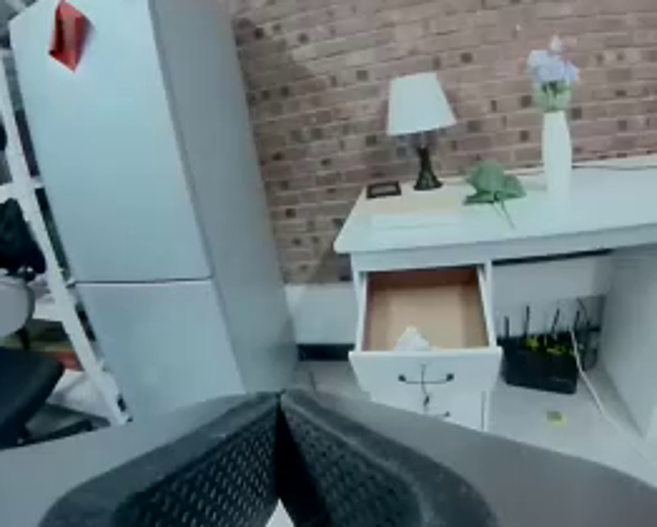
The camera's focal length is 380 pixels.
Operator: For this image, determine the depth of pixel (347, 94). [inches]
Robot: roughly 50.5 in
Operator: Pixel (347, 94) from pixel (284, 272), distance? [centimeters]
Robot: roughly 78.5 cm
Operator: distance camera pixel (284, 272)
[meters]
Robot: roughly 1.633 m
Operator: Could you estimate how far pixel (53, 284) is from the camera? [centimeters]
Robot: roughly 103.9 cm
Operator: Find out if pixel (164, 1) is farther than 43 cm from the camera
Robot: yes
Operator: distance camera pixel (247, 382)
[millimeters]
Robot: roughly 1175 mm
